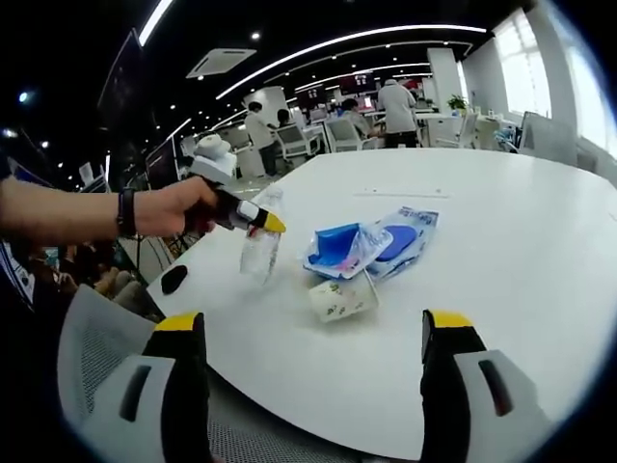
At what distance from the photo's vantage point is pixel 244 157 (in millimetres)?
4583

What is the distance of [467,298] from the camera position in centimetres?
21.8

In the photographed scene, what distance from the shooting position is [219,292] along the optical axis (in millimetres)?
376

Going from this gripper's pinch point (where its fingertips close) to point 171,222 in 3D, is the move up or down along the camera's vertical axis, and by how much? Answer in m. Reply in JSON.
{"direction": "up", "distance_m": 0.063}

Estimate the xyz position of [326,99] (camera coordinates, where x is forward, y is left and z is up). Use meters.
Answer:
(3.039, -0.249, 2.215)

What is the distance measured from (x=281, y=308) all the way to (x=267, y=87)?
6.226 m

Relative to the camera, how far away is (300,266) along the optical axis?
388 mm

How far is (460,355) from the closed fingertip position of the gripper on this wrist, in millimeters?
88

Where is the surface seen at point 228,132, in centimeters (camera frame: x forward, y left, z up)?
(475.1, 225.9, 256.3)

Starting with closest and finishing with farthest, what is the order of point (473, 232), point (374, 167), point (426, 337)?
point (426, 337)
point (473, 232)
point (374, 167)

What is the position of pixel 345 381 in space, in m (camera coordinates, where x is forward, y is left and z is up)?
(0.185, -0.039, -0.178)

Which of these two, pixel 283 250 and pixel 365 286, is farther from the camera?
pixel 283 250

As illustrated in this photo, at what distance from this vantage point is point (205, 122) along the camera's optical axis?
15.203ft

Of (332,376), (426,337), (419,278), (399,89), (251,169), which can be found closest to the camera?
(426,337)

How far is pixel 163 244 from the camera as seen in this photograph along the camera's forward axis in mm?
1492

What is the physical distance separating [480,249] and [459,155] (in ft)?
2.180

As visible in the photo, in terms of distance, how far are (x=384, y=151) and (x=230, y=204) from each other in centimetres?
91.0

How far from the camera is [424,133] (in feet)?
7.872

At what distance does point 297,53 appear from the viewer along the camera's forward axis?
126.84 inches

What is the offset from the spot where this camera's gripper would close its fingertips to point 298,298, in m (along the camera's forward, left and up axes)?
(0.193, 0.033, -0.061)

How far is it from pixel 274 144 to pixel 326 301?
3512 millimetres

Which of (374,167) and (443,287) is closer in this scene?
(443,287)

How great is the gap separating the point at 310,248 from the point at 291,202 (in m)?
0.329

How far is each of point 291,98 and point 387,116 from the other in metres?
4.125

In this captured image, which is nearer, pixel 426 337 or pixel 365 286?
pixel 426 337

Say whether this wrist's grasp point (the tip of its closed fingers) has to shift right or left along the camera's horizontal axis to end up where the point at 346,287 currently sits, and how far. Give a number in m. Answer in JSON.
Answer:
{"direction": "right", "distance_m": 0.031}

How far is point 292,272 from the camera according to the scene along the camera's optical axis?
1.243 ft
